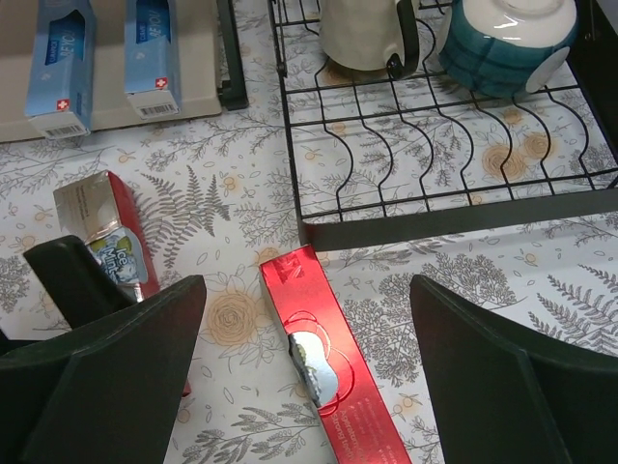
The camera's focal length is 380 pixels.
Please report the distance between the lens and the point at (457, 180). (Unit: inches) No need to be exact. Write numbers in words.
Thirteen inches

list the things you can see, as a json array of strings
["red boxes", "blue boxes", "beige tray with a dark edge", "black wire rack", "cream mug", "teal and white ceramic item", "leaf-patterned table cover", "black gripper fingers"]

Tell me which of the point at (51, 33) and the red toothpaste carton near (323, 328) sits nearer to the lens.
The red toothpaste carton near (323, 328)

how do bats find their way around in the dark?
most bats use echolocation, making high-pitched sounds and listening for the echoes.

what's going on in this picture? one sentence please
a dark gripper is reaching over a table with a leafy patterned cover, where there are red and blue boxes and a black wire rack holding a couple of cups or similar dishes.

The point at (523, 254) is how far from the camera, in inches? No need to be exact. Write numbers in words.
Twelve inches

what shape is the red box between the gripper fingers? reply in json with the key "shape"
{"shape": "long rectangular box"}

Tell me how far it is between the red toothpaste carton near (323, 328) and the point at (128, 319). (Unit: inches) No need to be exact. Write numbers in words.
Seven inches

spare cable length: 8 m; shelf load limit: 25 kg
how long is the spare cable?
8 m

